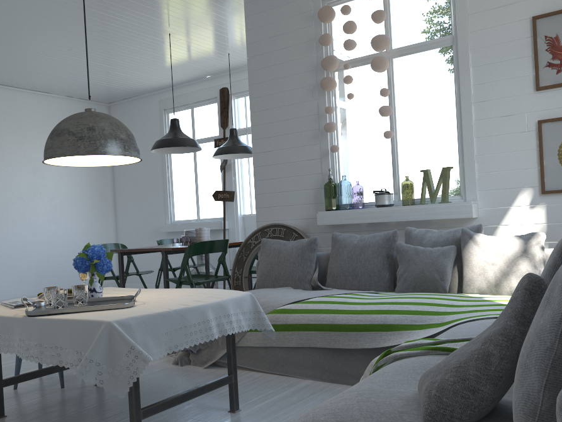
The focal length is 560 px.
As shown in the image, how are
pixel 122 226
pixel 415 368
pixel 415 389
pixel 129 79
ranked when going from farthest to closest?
pixel 122 226 → pixel 129 79 → pixel 415 368 → pixel 415 389

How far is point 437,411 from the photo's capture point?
157 centimetres

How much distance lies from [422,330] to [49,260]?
7.95 meters

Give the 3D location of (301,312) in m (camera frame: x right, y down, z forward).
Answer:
(0.15, 0.75, 4.12)

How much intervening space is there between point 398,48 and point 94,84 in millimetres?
6124

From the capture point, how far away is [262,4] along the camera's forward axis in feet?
19.6

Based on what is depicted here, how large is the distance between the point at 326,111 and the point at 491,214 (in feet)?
5.81

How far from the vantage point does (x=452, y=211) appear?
4696mm

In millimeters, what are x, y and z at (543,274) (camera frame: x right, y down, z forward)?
(929, 225, 1992)

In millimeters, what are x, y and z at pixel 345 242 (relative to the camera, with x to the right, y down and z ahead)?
(564, 275, 4913)

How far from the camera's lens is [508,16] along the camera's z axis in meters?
4.60

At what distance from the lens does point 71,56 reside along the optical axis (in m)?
7.96

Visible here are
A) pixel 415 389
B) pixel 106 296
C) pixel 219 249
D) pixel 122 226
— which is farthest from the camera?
pixel 122 226

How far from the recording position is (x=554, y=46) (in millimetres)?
4388

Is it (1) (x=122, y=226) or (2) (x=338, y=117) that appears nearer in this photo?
(2) (x=338, y=117)

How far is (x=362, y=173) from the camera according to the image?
5.42m

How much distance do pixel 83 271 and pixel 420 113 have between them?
10.7ft

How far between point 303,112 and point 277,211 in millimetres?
1062

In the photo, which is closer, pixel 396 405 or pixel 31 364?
pixel 396 405

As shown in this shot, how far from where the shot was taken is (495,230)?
4.67 meters

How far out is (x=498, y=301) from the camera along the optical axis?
3.64m

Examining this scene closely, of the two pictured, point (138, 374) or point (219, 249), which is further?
point (219, 249)

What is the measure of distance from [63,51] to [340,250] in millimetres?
5212
